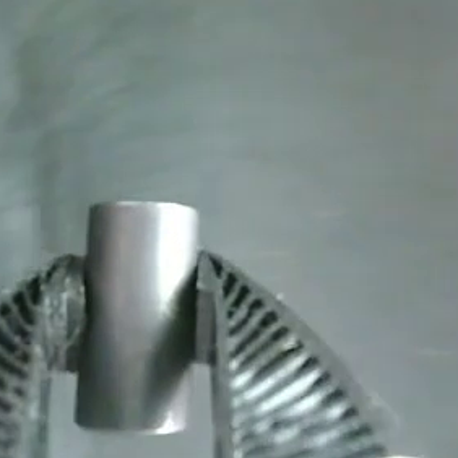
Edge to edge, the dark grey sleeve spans 0.7 in.
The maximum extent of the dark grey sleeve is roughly 1.5 in.
